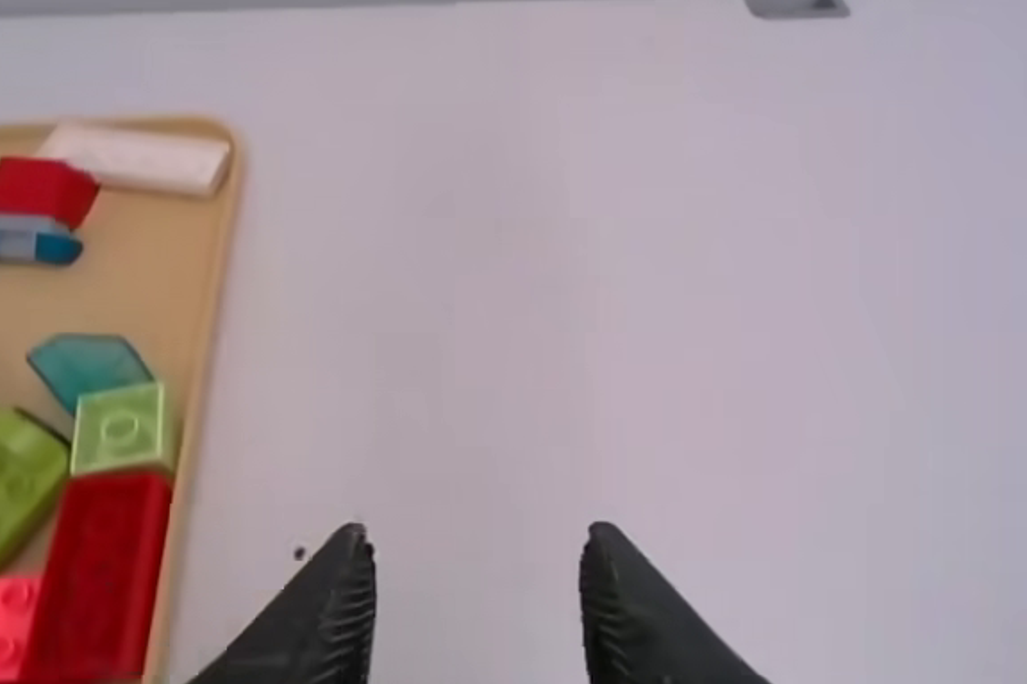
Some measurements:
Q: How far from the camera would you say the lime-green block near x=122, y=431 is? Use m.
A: Looking through the camera, the lime-green block near x=122, y=431 is about 0.26 m away.
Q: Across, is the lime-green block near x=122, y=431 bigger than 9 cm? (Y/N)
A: N.
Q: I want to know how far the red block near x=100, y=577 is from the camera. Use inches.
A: From the viewpoint of this photo, the red block near x=100, y=577 is 9 in away.
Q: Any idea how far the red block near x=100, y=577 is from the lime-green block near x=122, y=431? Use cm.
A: The red block near x=100, y=577 and the lime-green block near x=122, y=431 sit about 5 cm from each other.
